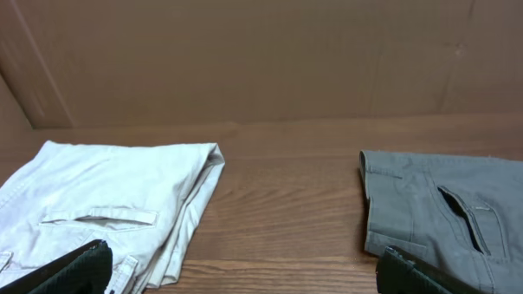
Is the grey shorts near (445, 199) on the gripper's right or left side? For the grey shorts near (445, 199), it's right.
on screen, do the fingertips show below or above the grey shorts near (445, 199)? The fingertips appear below the grey shorts near (445, 199) in the 2D image.
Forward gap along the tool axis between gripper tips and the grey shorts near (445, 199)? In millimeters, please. I'd say 190 mm.
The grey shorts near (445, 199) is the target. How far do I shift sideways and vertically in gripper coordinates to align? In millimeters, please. The gripper should go 223 mm to the right and 108 mm down.
